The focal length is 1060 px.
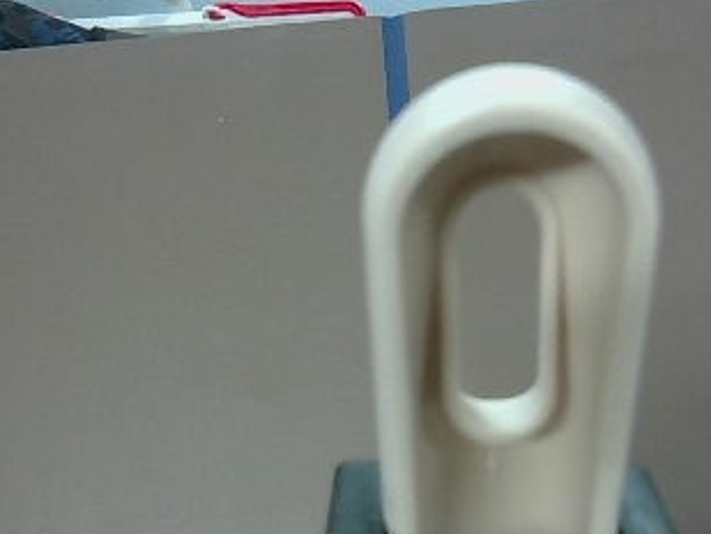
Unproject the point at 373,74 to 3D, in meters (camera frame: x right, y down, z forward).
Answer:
(0.008, -0.085, 0.474)

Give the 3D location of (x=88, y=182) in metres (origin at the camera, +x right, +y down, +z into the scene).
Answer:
(-0.117, -0.037, 0.476)

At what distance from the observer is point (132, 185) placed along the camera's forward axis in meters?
0.47

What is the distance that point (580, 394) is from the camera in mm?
127

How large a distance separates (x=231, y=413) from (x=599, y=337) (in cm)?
33.2

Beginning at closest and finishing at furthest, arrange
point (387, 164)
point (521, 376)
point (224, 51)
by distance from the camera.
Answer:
point (387, 164) < point (521, 376) < point (224, 51)

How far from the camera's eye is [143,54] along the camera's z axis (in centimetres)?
49.0

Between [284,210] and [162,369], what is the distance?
8.5cm

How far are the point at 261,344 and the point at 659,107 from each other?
0.20 meters

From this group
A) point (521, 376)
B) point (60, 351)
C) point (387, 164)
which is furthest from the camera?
point (60, 351)

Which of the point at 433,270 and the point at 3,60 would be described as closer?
the point at 433,270

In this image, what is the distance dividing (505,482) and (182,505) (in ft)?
1.04

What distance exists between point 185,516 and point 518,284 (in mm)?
164

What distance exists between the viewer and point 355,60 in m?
0.48

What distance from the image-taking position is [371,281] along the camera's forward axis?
0.12 m

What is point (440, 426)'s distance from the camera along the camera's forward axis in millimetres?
131

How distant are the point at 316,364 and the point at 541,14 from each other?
0.605 ft

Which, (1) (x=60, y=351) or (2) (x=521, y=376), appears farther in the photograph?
(1) (x=60, y=351)

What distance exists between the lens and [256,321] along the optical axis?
44.8 cm

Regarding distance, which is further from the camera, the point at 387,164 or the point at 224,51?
the point at 224,51

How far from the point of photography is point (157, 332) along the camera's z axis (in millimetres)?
452

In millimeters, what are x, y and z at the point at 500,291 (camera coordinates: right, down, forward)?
(59, 10, 432)

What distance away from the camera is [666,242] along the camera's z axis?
0.44 meters
